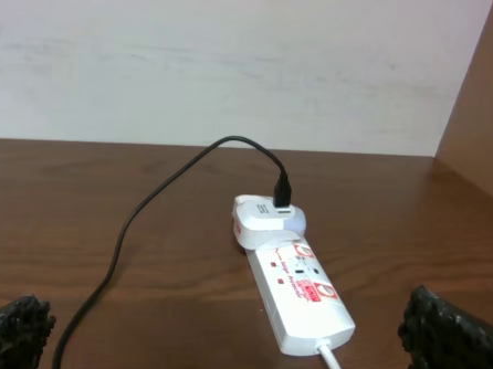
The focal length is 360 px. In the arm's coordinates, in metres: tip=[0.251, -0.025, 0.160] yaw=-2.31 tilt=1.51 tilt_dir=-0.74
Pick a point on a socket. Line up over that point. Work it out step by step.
Socket: pixel (302, 293)
Where the gripper would land: below the picture
Error right in the picture ≈ 0.080 m
Error up in the picture ≈ 0.161 m
Picture right, in the arm's axes = (cos(yaw), sin(yaw)) = (cos(-2.31), sin(-2.31)) = (-0.674, -0.739)
Picture up, in the arm's axes = (-sin(yaw), cos(yaw)) = (0.739, -0.674)
Move = error right × picture right + error up × picture up = 0.080 × (-0.674, -0.739) + 0.161 × (0.739, -0.674) = (0.065, -0.168) m
Goal = tip + move = (0.251, -0.025) + (0.065, -0.168) = (0.316, -0.193) m
Distance to move = √(0.065² + (-0.168)²) = 0.180 m
Already lined up (within 0.02 m)? 0.180 ≥ 0.02, so no
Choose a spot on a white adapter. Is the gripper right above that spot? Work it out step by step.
White adapter: pixel (260, 219)
Where the gripper would land: below the picture
Error right in the picture ≈ 0.048 m
Error up in the picture ≈ 0.229 m
Picture right, in the arm's axes = (cos(yaw), sin(yaw)) = (cos(-2.31), sin(-2.31)) = (-0.674, -0.739)
Picture up, in the arm's axes = (-sin(yaw), cos(yaw)) = (0.739, -0.674)
Move = error right × picture right + error up × picture up = 0.048 × (-0.674, -0.739) + 0.229 × (0.739, -0.674) = (0.137, -0.190) m
Goal = tip + move = (0.251, -0.025) + (0.137, -0.190) = (0.388, -0.215) m
Distance to move = √(0.137² + (-0.190)²) = 0.234 m
Lined up (within 0.02 m)? 0.234 ≥ 0.02, so no
